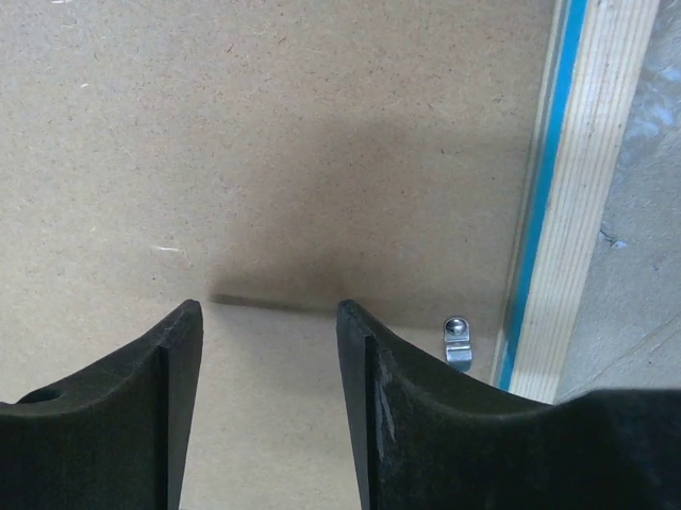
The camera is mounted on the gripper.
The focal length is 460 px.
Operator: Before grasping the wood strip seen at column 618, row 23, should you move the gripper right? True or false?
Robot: True
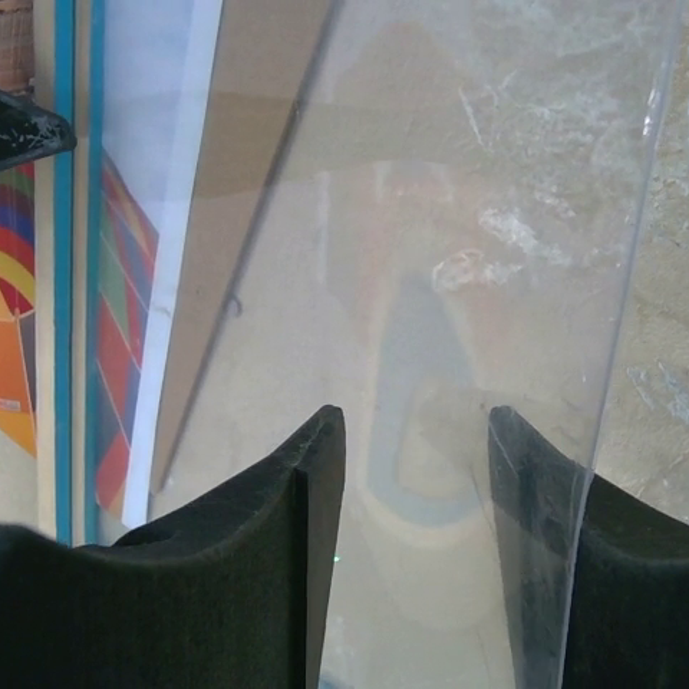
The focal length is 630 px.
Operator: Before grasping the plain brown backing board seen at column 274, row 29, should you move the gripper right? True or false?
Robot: False
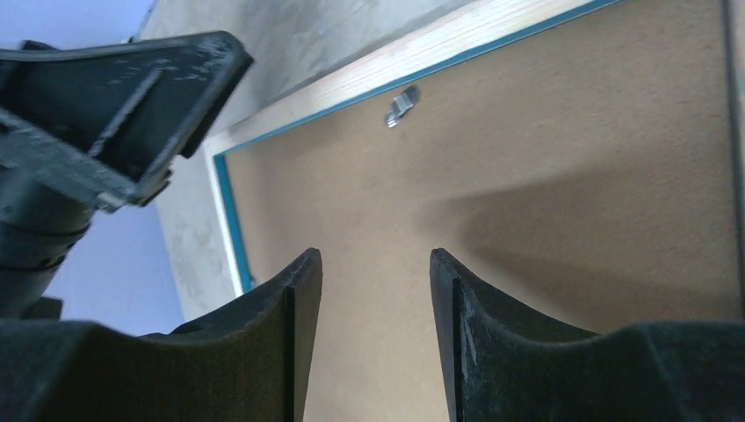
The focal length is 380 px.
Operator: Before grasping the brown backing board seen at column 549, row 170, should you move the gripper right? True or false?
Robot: True
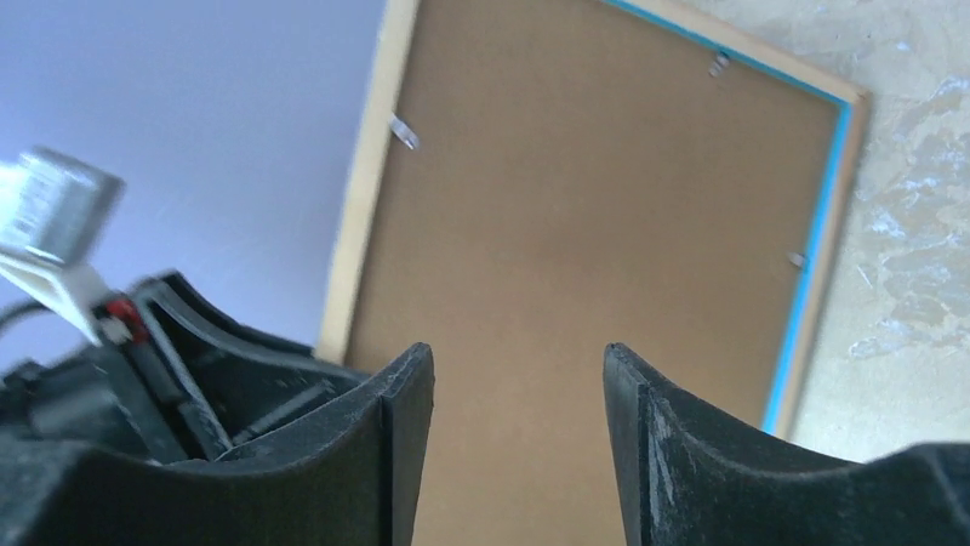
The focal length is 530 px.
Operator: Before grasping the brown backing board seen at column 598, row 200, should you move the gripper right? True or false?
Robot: True
